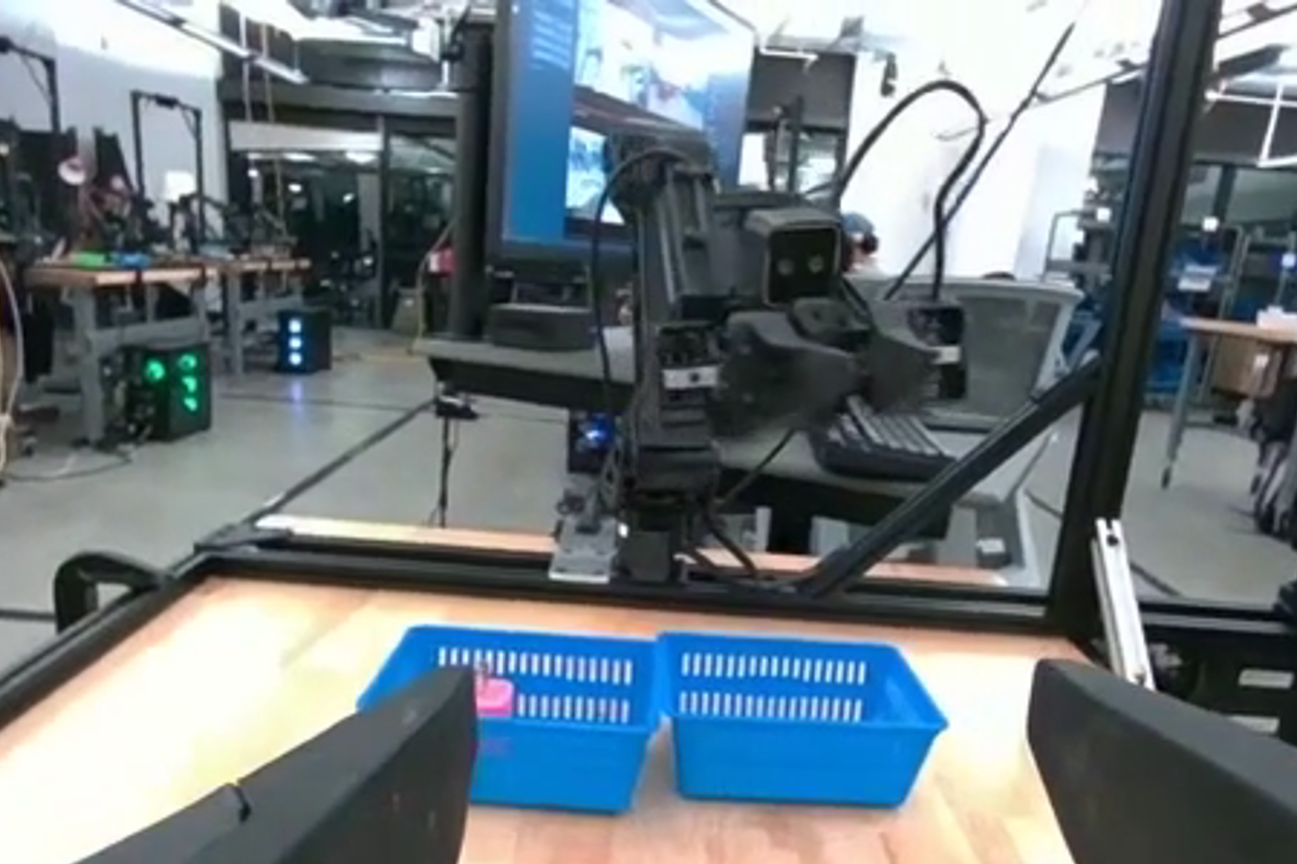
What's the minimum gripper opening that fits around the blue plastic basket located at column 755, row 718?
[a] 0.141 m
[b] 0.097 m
a
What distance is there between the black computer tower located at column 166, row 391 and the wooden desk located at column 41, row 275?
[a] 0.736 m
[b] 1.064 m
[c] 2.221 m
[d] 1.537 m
a
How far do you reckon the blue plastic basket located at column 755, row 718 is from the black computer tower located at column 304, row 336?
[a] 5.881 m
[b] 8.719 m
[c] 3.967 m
a
